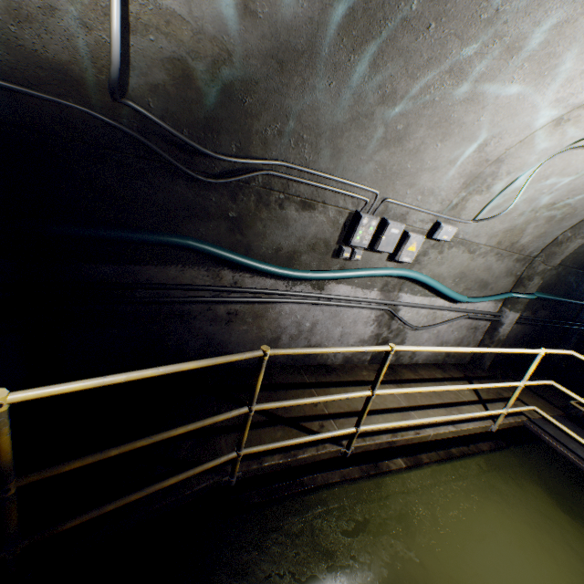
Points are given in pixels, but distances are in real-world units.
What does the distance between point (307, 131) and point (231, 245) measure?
1.29 meters

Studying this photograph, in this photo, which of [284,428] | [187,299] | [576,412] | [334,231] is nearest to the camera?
[187,299]

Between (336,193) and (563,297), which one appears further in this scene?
(563,297)

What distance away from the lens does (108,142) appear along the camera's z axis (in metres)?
2.05

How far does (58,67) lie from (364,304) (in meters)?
3.66

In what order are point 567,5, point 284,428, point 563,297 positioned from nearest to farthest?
1. point 567,5
2. point 284,428
3. point 563,297

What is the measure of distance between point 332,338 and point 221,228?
7.46 ft

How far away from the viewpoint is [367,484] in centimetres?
367

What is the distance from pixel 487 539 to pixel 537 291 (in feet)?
13.4

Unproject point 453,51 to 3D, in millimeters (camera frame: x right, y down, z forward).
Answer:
(1178, -1748, 2123)

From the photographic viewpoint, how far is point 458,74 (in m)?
2.30

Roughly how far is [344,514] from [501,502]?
247 cm

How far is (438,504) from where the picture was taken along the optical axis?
3830mm

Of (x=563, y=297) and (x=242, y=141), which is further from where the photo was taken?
(x=563, y=297)

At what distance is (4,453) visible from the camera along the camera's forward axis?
1.28m

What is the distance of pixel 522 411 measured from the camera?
459cm

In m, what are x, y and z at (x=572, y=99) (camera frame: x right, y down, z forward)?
(2.42, -1.65, 2.51)

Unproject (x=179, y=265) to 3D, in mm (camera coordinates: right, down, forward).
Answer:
(-1093, -252, 2832)

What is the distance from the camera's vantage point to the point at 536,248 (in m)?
4.80

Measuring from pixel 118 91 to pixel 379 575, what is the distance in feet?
15.4

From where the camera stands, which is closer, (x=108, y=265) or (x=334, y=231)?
(x=108, y=265)

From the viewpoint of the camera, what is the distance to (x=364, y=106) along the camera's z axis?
2480mm

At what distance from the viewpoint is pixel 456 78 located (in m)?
2.33
